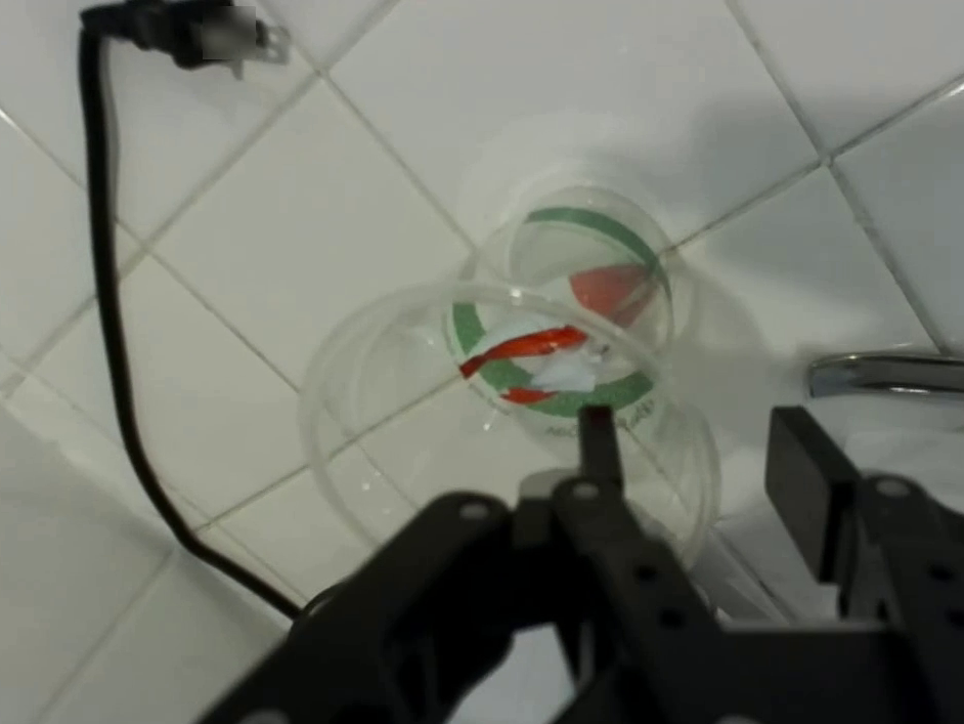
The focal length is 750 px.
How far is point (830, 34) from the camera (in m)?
0.20
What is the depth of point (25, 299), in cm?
31.3
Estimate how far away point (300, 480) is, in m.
0.34
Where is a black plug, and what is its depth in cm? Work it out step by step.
Pixel: (205, 32)
Edge pixels: (92, 34), (268, 34)
Size in pixels = 268 − 92 = 176 px
Physical size ≈ 5.6 cm
Depth = focal length × physical size / size in pixels = 750 × 5.6 / 176 = 23.9 cm
